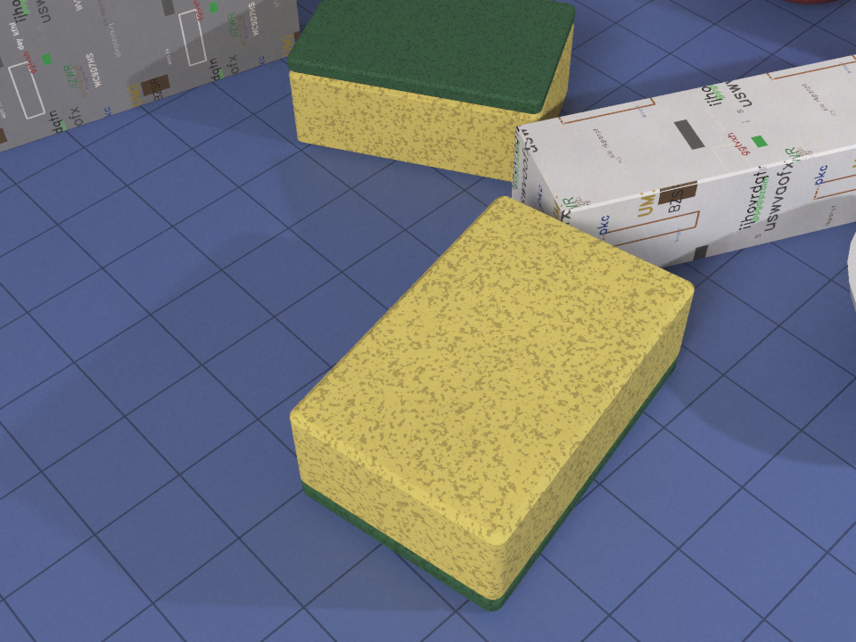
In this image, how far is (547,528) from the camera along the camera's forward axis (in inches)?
12.37

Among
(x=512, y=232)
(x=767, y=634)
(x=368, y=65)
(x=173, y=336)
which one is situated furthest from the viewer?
(x=368, y=65)

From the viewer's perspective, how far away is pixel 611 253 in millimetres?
344

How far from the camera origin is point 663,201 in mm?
366

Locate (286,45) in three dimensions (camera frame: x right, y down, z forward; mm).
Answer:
(-58, -112, 468)

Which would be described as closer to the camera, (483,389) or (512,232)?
(483,389)

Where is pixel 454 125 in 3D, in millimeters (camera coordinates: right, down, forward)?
(9, -70, 407)

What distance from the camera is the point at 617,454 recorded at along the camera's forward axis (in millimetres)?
344

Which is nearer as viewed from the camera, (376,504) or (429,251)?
(376,504)

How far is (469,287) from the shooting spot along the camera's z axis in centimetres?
33.6

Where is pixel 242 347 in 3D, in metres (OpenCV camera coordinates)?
(-0.060, 0.009, 0.373)

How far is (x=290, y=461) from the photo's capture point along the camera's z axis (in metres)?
0.34

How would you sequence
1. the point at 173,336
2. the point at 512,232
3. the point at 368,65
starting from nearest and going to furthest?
the point at 512,232 < the point at 173,336 < the point at 368,65

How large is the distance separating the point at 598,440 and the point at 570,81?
0.19m

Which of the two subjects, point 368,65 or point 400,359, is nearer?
point 400,359

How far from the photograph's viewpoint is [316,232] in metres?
0.41

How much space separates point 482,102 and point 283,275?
0.09m

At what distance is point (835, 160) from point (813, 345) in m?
0.06

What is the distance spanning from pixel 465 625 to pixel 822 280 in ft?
0.58

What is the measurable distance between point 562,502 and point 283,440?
8.9 cm

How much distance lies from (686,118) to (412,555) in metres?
0.17

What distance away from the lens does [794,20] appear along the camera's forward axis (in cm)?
48.4

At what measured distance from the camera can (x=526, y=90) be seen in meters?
0.39
